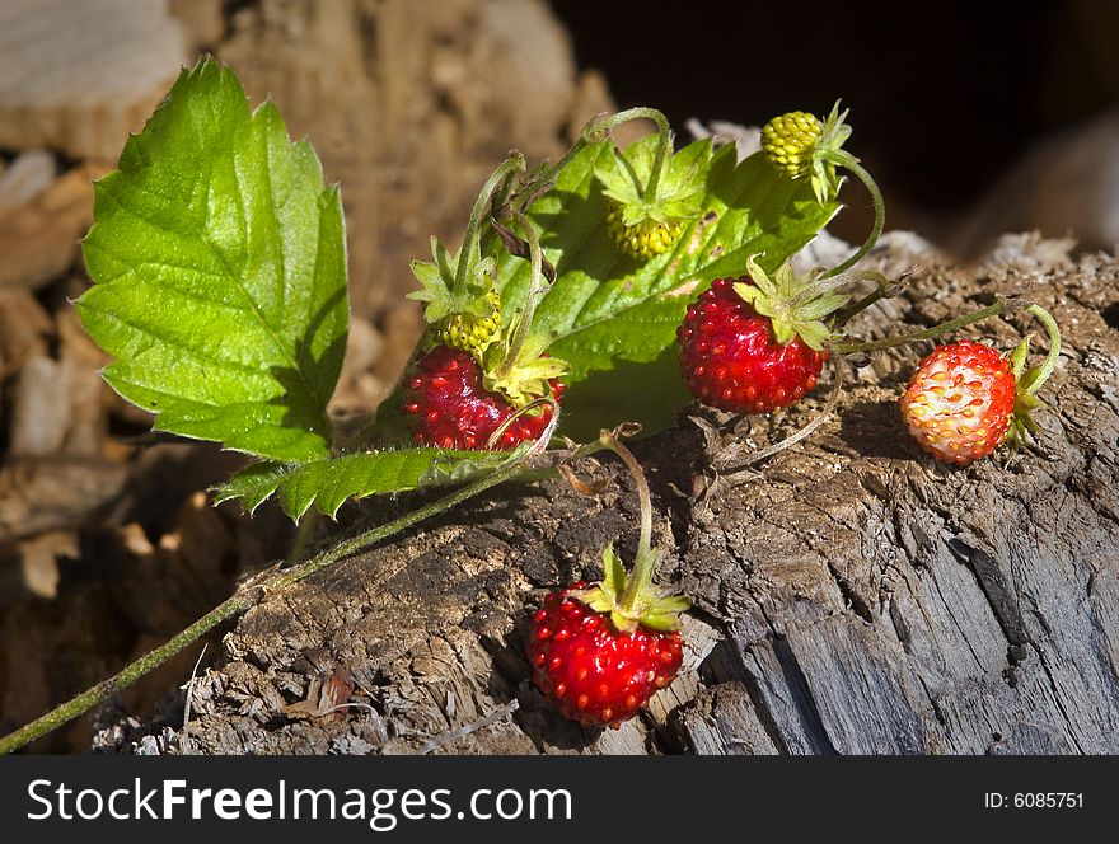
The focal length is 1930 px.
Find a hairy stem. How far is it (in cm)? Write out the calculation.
Location: (922, 333)
Edges: (837, 353), (1005, 309)
Size in pixels = sqrt((1005 - 837)^2 + (353 - 309)^2) = 174 px
Actual size ≈ 1.5 cm
Depth = focal length * actual size / size in pixels = 1930 * 1.5 / 174 = 16.6 cm
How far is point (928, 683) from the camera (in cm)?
15.5
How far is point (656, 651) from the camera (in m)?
0.15
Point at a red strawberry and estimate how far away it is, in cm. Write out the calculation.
Location: (466, 404)
Edges: (405, 387), (543, 430)
Size in pixels = sqrt((543 - 405)^2 + (430 - 387)^2) = 145 px
Actual size ≈ 1.2 cm
Depth = focal length * actual size / size in pixels = 1930 * 1.2 / 145 = 16.0 cm
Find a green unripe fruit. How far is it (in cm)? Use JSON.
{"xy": [642, 234], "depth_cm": 16.9}
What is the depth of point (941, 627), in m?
0.16
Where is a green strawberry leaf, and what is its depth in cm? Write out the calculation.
Location: (220, 272)
Edges: (186, 70), (251, 451)
Size in pixels = sqrt((251 - 186)^2 + (451 - 70)^2) = 387 px
Actual size ≈ 3.5 cm
Depth = focal length * actual size / size in pixels = 1930 * 3.5 / 387 = 17.5 cm
